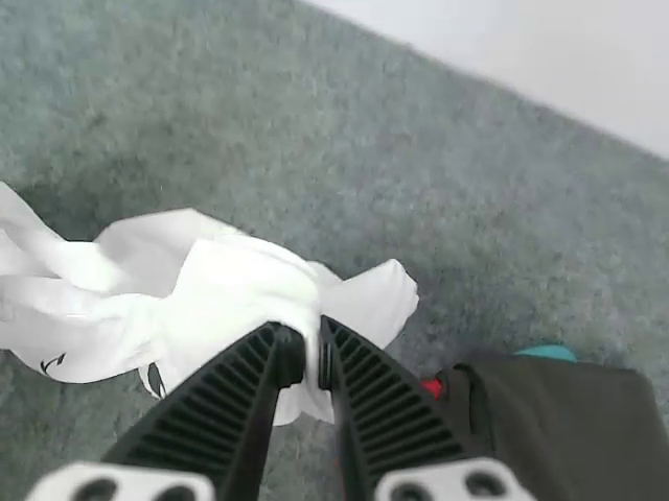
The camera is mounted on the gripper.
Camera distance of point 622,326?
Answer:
about 40.9cm
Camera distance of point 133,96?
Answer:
about 37.6cm
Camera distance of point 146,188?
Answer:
about 35.7cm
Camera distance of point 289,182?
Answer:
about 38.3cm
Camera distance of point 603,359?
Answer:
about 39.5cm
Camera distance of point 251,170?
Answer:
about 37.9cm
